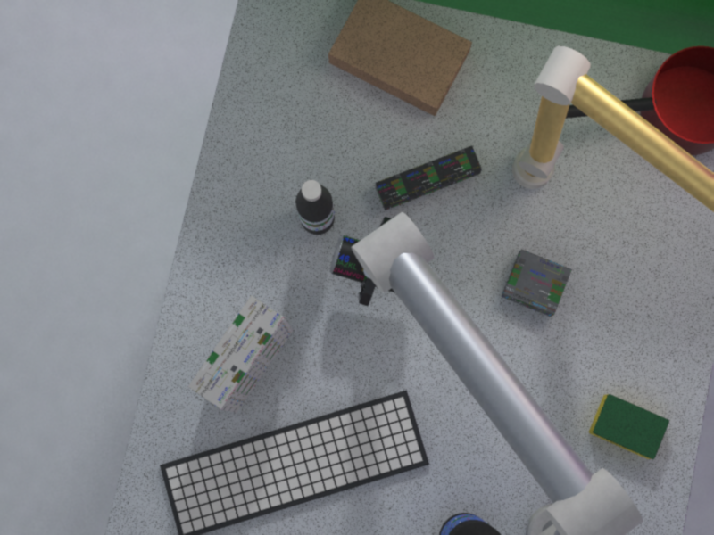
### Distance from camera to the surface at (582,490): does it exceed 2.8 m?
[1] Yes
[2] No
[2] No

### So how far is the surface at (259,457) from the sponge at (629,426)?
[1] 1.70 m
[2] 0.37 m
[3] 0.62 m
[4] 1.03 m
[3] 0.62 m

### Which of the surface at (692,160) and the sponge at (629,426) is at the front, depth-wise?
[1] the sponge at (629,426)
[2] the surface at (692,160)
[2] the surface at (692,160)

### What depth does the camera see the box at (536,283) at?
[1] 0.96 m
[2] 1.92 m
[3] 3.84 m
[4] 0.48 m
[2] 1.92 m

### I want to know how far the bottle at (315,208) is from the camera.
[1] 2.64 m
[2] 3.86 m
[3] 1.80 m
[4] 1.23 m
[3] 1.80 m

### What's the range from the camera to the surface at (206,507)?
[1] 0.96 m
[2] 1.35 m
[3] 1.89 m
[3] 1.89 m

### How far does the camera sit from the keyboard at (294,465)?
[1] 1.90 m
[2] 1.06 m
[1] 1.90 m

